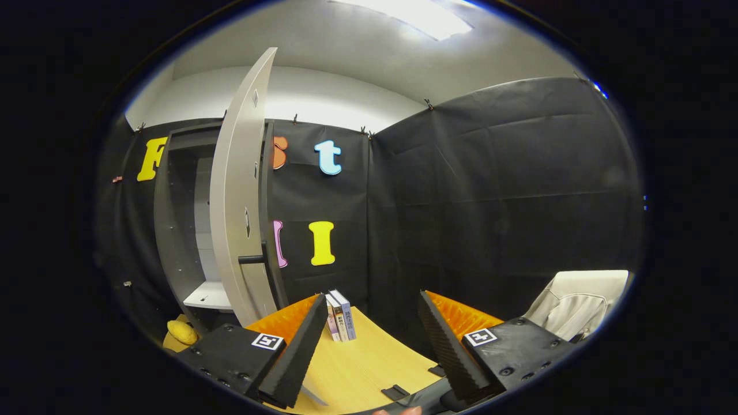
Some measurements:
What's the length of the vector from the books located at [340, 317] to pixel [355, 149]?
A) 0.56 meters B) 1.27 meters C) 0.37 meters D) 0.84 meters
B) 1.27 meters
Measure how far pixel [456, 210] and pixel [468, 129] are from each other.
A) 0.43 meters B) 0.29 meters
A) 0.43 meters
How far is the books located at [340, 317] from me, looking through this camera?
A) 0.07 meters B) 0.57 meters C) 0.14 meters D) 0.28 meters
B) 0.57 meters
